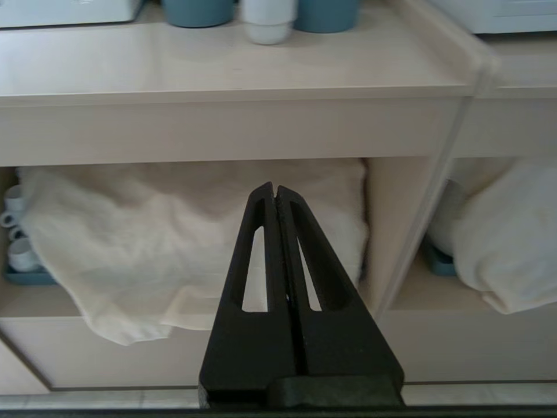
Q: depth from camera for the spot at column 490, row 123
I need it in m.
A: Estimated at 0.502 metres.
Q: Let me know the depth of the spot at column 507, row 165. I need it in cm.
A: It's roughly 70.2 centimetres from the lens.
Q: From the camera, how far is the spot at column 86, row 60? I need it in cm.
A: About 49.2 centimetres from the camera.
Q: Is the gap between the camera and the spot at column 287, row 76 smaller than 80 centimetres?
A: yes
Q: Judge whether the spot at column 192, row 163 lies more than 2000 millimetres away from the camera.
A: no
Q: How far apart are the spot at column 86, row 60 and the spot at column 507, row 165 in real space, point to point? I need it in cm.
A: They're about 70.5 centimetres apart.
